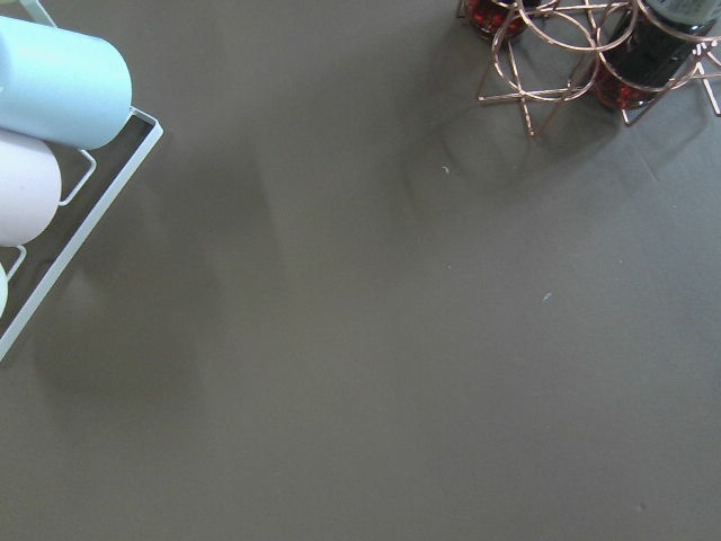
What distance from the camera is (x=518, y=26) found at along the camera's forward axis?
1.584ft

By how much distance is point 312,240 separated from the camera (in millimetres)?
426

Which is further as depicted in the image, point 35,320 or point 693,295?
point 693,295

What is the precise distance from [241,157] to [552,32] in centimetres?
31.6

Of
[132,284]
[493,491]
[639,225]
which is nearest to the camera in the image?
[493,491]

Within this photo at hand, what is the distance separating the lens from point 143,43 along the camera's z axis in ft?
1.53

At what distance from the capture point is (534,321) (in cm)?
41.8

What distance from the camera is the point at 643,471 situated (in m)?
0.39

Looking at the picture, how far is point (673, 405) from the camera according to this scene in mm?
406

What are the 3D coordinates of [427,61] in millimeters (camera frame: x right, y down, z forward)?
(61, -194, 480)

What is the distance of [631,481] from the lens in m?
0.39

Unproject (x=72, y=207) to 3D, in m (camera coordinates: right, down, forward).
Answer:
(-0.232, -0.053, 0.421)

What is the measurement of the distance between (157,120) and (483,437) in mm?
372

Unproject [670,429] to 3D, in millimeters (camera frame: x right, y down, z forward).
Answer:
(238, 120, 401)

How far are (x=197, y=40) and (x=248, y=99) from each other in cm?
7.7

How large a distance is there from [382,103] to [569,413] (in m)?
0.30

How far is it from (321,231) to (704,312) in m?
0.32

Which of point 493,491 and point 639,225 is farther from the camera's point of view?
point 639,225

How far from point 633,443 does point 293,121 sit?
37.7 cm

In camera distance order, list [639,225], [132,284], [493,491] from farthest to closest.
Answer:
[639,225] > [132,284] > [493,491]

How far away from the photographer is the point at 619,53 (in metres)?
0.43

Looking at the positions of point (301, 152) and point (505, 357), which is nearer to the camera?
point (505, 357)

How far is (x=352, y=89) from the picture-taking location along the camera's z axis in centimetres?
46.7
